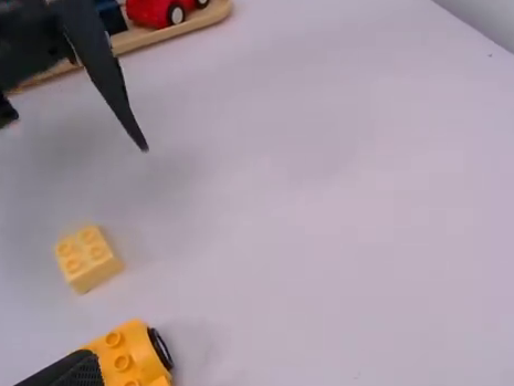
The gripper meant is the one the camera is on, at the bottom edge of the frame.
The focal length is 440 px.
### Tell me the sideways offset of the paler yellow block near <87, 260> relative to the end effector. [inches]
5.7 inches to the left

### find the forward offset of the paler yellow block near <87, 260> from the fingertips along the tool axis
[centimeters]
17.1 centimeters

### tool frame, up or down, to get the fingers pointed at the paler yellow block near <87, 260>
down

